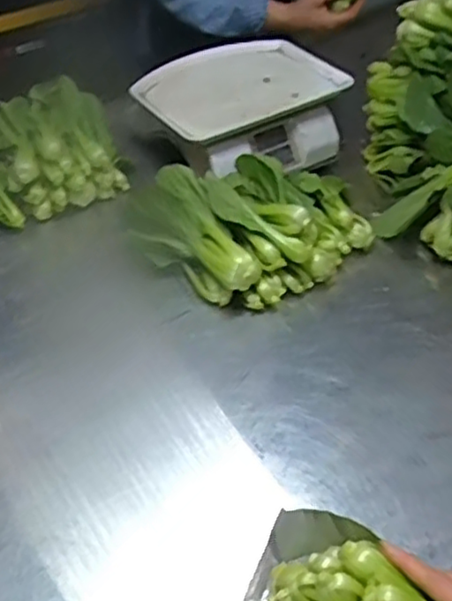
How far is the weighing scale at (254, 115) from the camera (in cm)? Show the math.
Endpoints: (129, 95), (353, 77)
Physical size ≈ 35.0 cm
Apparent size = sqrt((353 - 129)^2 + (95 - 77)^2) = 225 px
Focal length ≈ 660 px
Depth = focal length * physical size / apparent size = 660 * 35.0 / 225 = 102.7 cm
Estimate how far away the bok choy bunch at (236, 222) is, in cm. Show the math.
Endpoints: (140, 249), (366, 219)
Physical size ≈ 30.4 cm
Apparent size = sqrt((366 - 140)^2 + (249 - 219)^2) = 228 px
Depth = focal length * physical size / apparent size = 660 * 30.4 / 228 = 88.0 cm
